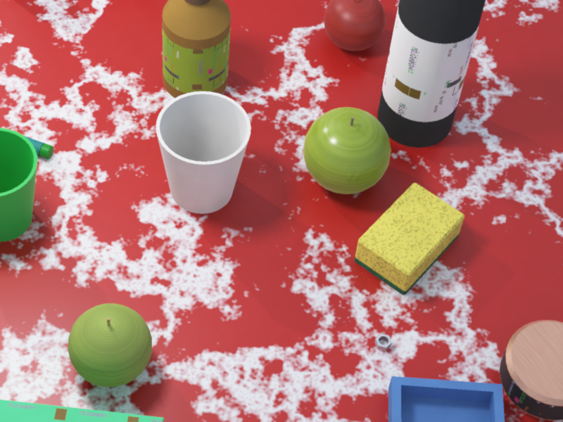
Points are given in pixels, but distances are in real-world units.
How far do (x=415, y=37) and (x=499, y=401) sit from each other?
33.4cm

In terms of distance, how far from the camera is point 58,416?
1.050 meters

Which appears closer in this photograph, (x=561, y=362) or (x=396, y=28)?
(x=561, y=362)

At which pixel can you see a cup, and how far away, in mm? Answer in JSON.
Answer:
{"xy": [203, 140], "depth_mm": 1258}

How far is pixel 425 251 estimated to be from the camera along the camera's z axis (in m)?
1.199

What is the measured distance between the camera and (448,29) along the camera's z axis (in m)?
1.179

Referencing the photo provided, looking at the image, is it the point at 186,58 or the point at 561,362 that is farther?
the point at 186,58

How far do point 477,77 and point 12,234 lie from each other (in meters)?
0.506

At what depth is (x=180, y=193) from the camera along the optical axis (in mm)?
1228

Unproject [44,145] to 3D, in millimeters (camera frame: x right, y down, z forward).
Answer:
(-227, -62, 1267)

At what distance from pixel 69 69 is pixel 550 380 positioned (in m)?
0.573

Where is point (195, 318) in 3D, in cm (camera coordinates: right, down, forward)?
(-7.7, 9.7, 118.2)

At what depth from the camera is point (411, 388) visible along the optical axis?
1136mm

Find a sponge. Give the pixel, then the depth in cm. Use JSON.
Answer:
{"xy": [409, 238], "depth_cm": 120.6}

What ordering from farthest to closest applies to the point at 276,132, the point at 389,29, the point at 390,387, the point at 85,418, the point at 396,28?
the point at 389,29
the point at 276,132
the point at 396,28
the point at 390,387
the point at 85,418

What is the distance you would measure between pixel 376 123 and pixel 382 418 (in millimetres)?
280

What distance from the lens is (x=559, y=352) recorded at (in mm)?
1146

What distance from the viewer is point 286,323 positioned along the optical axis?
118.5 centimetres

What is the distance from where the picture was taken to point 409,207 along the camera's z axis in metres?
1.227
